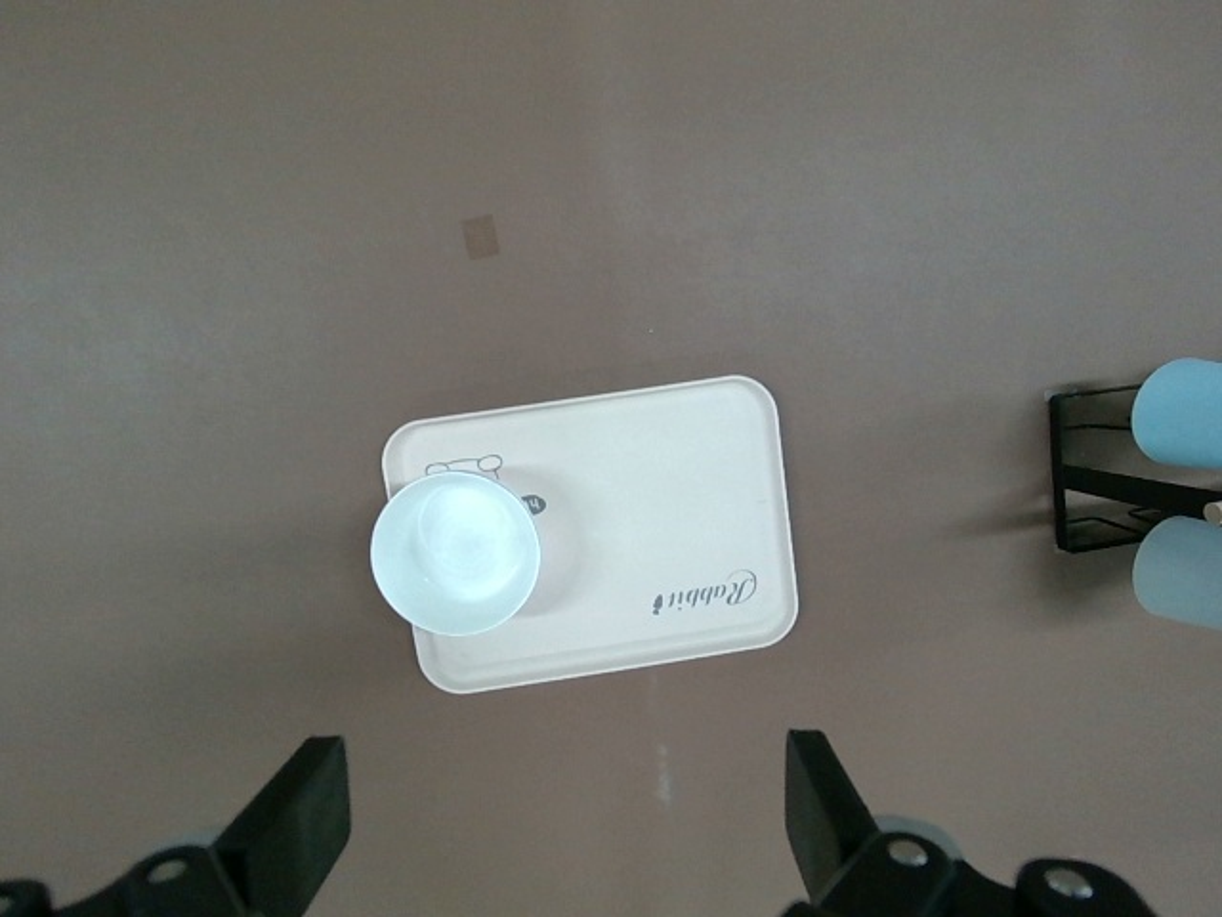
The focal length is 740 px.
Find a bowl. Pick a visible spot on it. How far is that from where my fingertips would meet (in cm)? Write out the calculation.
Where the fingertips would meet: pixel (570, 746), depth ≈ 16.4 cm
Bowl: pixel (453, 554), depth ≈ 56.8 cm
Ahead = object depth - fingertip depth = 56.8 - 16.4 = 40.4 cm
Right of the fingertips ≈ -11.5 cm
Down from the fingertips ≈ 0.5 cm
Straight-line distance = √(ahead² + right² + down²) = √(40.4² + (-11.5)² + 0.5²) = 42.0 cm
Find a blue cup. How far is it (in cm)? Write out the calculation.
Position in the image: (1180, 413)
Opposite edges: (1176, 362), (1176, 465)
Apparent span = 465 - 362 = 103 px
Real span ≈ 7.0 cm
Distance from the camera = focal length · real span / apparent span = 740 · 7.0 / 103 = 50.3 cm
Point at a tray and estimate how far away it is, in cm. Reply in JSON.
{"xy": [650, 495], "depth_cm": 58.6}
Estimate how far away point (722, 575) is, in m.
0.598
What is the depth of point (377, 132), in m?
0.541
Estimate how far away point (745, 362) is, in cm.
57.8
